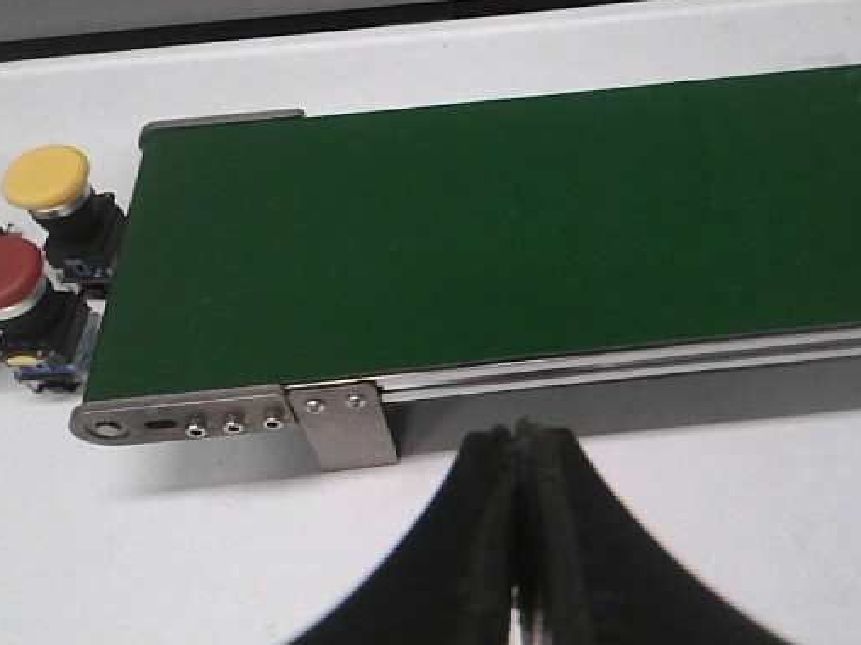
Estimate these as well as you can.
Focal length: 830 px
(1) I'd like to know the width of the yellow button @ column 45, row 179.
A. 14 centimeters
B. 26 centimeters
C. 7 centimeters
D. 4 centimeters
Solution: D.
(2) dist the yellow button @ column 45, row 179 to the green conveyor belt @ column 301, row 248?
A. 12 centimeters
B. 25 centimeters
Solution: A.
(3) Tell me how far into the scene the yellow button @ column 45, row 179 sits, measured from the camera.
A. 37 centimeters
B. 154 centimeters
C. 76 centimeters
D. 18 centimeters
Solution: A.
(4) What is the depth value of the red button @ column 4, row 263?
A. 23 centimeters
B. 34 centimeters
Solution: B.
